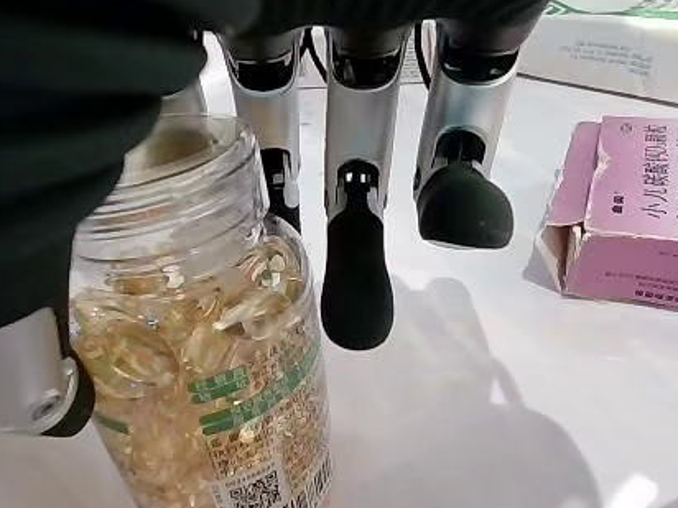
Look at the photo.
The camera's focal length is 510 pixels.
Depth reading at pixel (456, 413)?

161 mm

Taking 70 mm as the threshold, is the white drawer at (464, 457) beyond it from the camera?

Yes

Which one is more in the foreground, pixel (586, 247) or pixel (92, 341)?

Pixel (92, 341)

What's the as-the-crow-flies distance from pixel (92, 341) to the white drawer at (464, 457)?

113 mm

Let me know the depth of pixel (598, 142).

205 mm

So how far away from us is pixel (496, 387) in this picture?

166 mm

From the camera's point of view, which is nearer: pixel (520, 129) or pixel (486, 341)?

Pixel (486, 341)

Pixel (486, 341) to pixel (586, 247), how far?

45 mm

